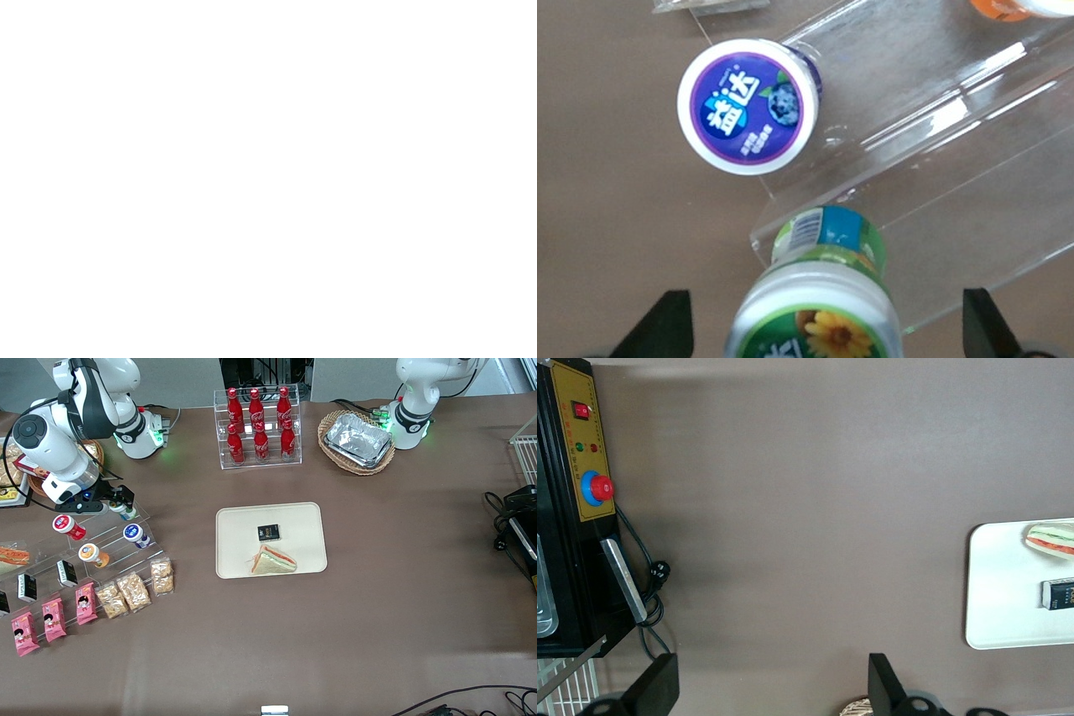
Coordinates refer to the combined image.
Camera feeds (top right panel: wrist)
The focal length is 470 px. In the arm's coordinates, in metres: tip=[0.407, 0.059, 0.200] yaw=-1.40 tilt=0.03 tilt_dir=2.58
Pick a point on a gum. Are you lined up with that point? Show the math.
Gum: at (817, 343)
Where the gripper would land: (831, 294)
Error right in the picture ≈ -0.002 m
Error up in the picture ≈ -0.005 m
Picture right, in the arm's axes = (cos(yaw), sin(yaw)) = (cos(-1.40), sin(-1.40)) = (0.170, -0.985)
Picture up, in the arm's axes = (-sin(yaw), cos(yaw)) = (0.985, 0.170)
Move = error right × picture right + error up × picture up = -0.002 × (0.170, -0.985) + (-0.005) × (0.985, 0.170) = (-0.005, 0.001) m
Goal = tip + move = (0.407, 0.059) + (-0.005, 0.001) = (0.402, 0.060) m
Length of the move = √((-0.005)² + 0.001²) = 0.005 m
Lined up (within 0.02 m)? 0.005 < 0.02, so yes
